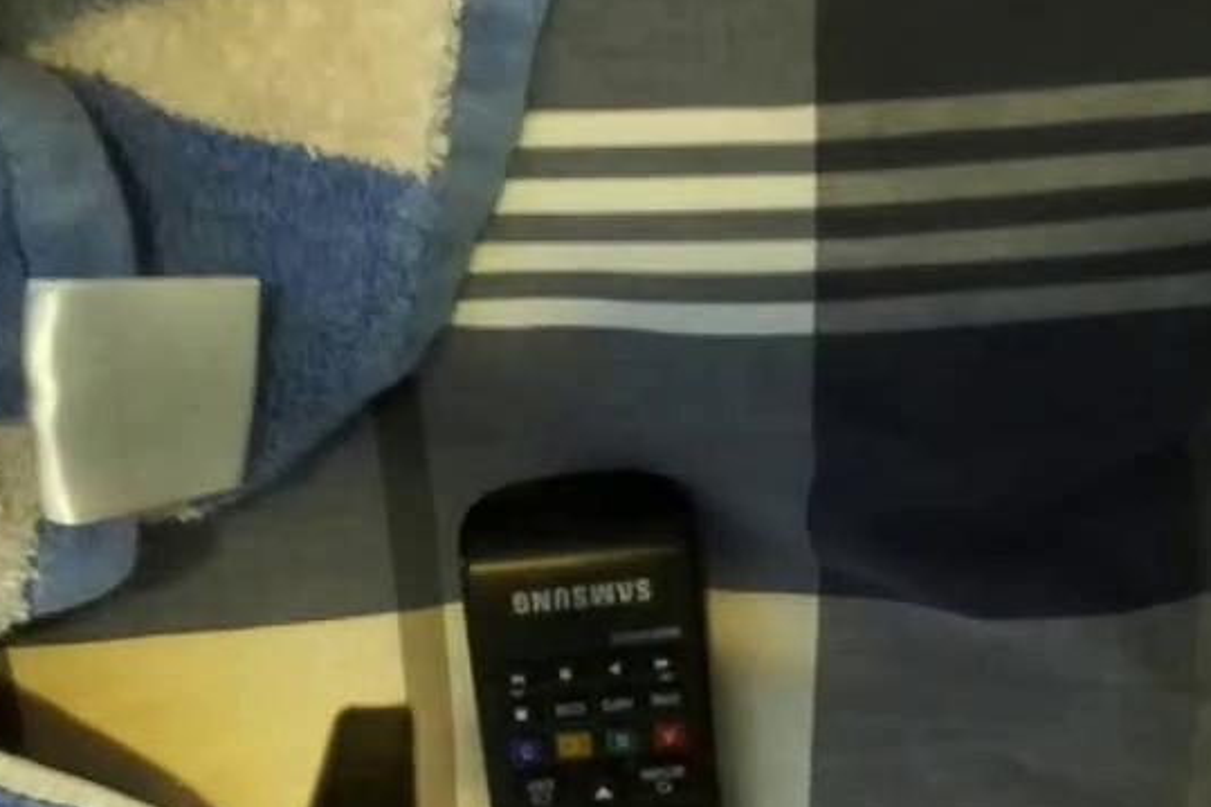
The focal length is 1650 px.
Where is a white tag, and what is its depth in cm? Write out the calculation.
Location: (138, 342)
Endpoints: (142, 279), (142, 511)
Span in pixels = 511 − 279 = 232 px
Physical span ≈ 3.5 cm
Depth = focal length × physical span ÷ span in pixels = 1650 × 3.5 ÷ 232 = 24.9 cm
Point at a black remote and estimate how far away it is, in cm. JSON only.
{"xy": [576, 540], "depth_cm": 29.0}
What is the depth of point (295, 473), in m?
0.30
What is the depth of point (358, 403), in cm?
27.5
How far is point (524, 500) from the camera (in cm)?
29.5
